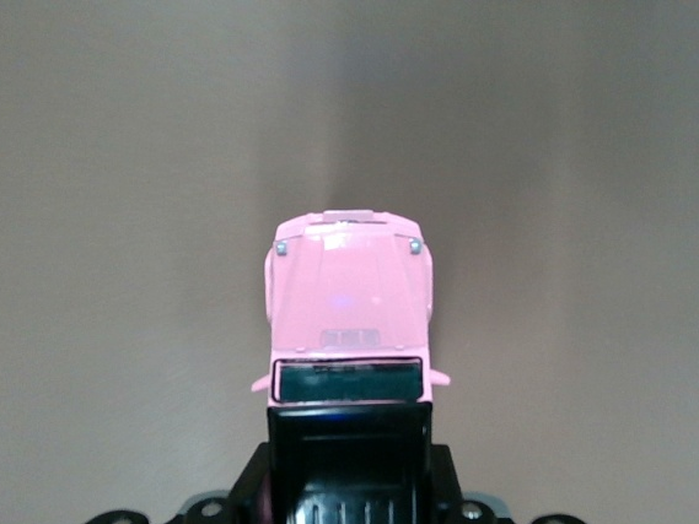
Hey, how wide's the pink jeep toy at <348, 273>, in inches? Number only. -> 1.9
